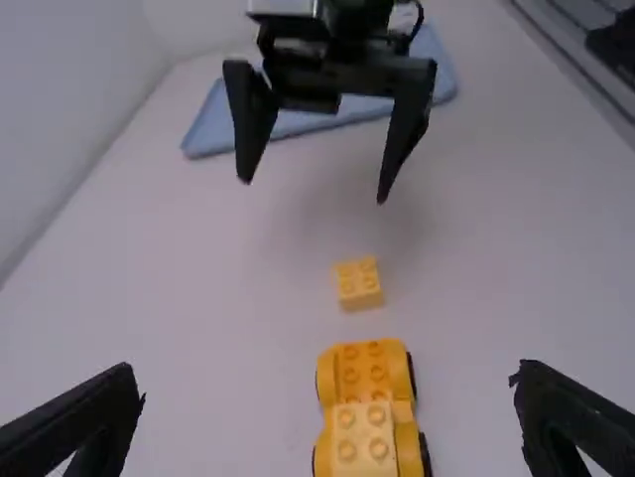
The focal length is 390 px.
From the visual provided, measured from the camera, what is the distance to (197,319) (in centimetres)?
33.4

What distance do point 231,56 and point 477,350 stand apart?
0.792m

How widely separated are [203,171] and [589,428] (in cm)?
50.3

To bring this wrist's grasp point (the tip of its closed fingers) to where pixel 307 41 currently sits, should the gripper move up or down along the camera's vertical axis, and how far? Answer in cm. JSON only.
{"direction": "up", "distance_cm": 16.5}

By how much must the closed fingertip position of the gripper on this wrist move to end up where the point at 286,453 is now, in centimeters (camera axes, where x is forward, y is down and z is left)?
(14.4, 9.6, 2.5)

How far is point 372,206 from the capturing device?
1.228ft

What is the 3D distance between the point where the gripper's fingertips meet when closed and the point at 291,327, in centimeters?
21.1

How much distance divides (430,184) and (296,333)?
19.3cm

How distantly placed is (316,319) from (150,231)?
0.254 metres

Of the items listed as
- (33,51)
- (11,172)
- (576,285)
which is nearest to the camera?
(576,285)

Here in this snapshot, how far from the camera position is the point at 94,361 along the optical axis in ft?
1.087

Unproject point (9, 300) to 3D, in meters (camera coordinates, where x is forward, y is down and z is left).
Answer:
(0.428, 0.065, 0.353)

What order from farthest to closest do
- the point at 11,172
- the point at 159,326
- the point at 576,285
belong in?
the point at 11,172, the point at 159,326, the point at 576,285

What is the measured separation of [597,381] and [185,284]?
32.8 centimetres

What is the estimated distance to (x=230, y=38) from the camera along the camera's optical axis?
851 millimetres

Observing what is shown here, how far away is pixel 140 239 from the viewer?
17.33 inches

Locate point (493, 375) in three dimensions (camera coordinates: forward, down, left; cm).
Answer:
(23.8, 8.2, -10.4)

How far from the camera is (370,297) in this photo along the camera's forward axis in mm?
285

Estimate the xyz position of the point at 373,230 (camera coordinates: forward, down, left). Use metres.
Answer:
(0.352, -0.011, -0.043)

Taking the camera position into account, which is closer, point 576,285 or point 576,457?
point 576,457

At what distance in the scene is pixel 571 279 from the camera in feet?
0.877

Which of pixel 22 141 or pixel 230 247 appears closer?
pixel 230 247

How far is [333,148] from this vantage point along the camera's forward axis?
46.3cm

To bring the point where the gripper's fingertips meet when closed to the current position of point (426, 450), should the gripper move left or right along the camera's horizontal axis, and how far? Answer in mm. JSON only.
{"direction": "right", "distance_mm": 51}

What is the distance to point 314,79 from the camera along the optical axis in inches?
10.88

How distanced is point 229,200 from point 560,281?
33.5cm
